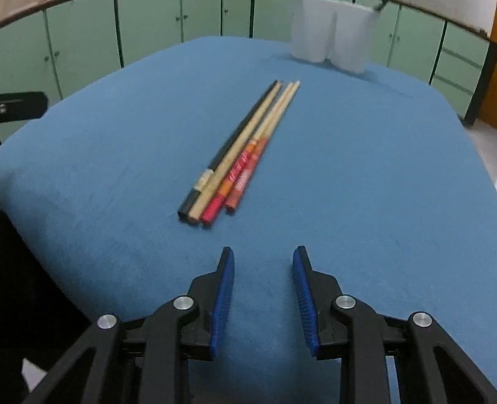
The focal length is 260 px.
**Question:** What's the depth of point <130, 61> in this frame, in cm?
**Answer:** Around 132.3 cm.

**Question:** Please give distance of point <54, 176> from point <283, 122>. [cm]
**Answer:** Around 22.0 cm.

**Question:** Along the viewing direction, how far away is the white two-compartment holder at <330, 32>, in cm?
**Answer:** Around 35.8 cm.

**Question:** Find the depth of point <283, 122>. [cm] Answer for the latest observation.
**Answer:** Around 23.9 cm.

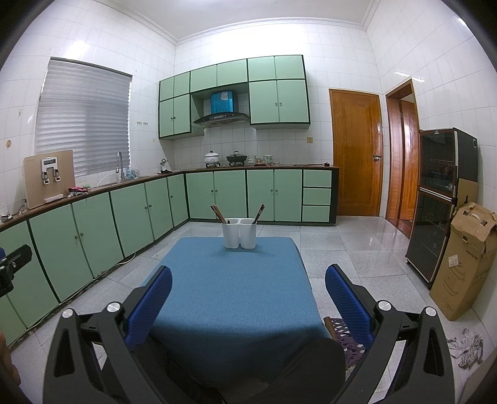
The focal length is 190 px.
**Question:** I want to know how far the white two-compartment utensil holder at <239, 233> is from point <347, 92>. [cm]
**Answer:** Around 293.4 cm.

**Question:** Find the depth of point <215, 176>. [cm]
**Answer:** Around 261.6 cm.

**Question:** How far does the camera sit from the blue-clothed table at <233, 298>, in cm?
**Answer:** Around 53.9 cm.

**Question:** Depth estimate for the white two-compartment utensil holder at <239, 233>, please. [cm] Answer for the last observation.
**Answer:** Around 85.0 cm.

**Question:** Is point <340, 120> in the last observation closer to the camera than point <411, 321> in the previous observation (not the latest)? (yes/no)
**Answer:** No.

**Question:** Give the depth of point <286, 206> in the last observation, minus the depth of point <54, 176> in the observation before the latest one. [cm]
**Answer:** 232.3 cm.

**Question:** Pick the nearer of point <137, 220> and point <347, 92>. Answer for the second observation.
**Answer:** Point <137, 220>.

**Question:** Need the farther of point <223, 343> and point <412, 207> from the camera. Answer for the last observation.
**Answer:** Point <412, 207>.

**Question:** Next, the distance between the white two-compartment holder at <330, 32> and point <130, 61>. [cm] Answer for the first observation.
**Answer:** Around 143.6 cm.

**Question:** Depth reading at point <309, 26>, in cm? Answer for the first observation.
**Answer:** Around 36.1 cm.

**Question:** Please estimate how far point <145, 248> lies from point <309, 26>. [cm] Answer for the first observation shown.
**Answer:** Around 42.9 cm.

